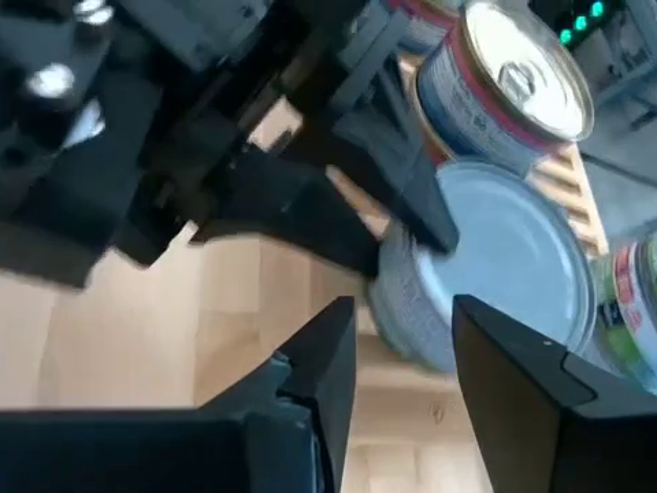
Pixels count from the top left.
Who is nearer to the camera, the point at (598,74) or the point at (182,192)? The point at (182,192)
Who is nearer to the camera, the point at (412,300) or the point at (133,128)? The point at (133,128)
Who is nearer to the camera, the point at (483,297) or the point at (133,81)? The point at (133,81)
Where along the depth axis is the point at (71,244), counting from the camera? No need to be exact. 0.10m
Checking: how far is the point at (133,81) from the point at (483,297)? No need to be exact. 0.13m
